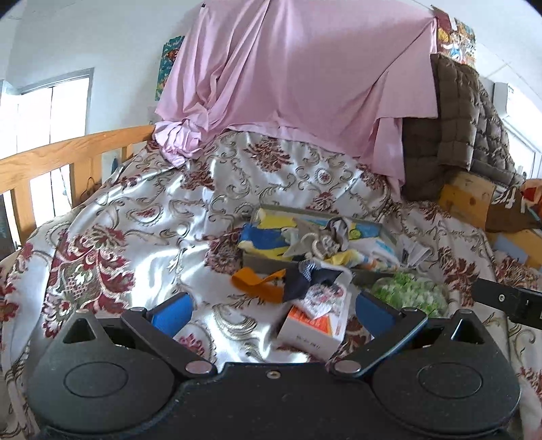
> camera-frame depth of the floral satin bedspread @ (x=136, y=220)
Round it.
0.38 meters
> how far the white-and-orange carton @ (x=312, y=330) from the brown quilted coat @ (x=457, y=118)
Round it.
0.89 meters
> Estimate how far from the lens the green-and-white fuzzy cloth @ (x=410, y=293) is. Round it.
0.38 meters
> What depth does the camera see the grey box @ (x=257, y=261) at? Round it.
0.44 meters
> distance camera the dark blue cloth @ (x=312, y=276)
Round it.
0.36 meters
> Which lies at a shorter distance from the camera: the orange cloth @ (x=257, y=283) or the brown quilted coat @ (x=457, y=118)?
the orange cloth
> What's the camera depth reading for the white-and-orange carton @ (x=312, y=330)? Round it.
0.30 meters
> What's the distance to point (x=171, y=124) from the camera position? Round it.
0.86 meters
